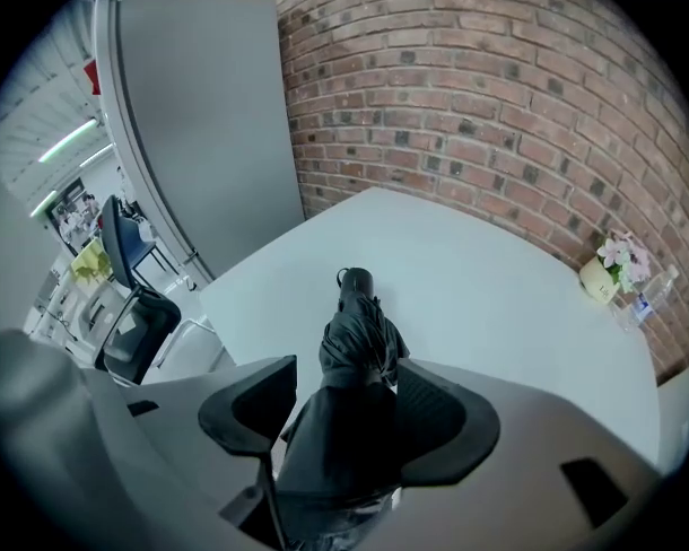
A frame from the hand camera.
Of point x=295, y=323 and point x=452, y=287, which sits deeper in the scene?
Point x=452, y=287
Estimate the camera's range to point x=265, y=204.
23.8 in
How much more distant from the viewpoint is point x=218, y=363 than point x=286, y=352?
25.2 in
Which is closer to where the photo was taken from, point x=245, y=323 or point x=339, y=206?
Point x=245, y=323
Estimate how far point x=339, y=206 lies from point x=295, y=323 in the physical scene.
13.8 in
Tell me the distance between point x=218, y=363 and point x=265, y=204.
37.6 in
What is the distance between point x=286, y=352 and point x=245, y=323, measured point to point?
3.1 in
